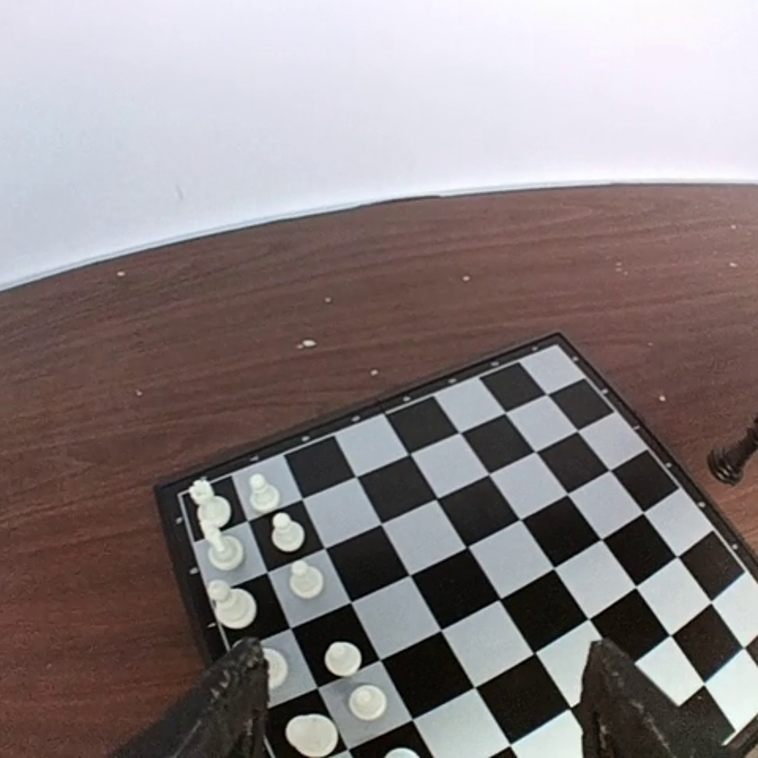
Question: Which one is the hand closer to, the small black-and-pale-grey checked chessboard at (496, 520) or the white plastic chessmen at (310, 733)? Use a full sentence.
Answer: If you compare the small black-and-pale-grey checked chessboard and the white plastic chessmen at (310, 733), the one nearest the gripper jaws is the white plastic chessmen.

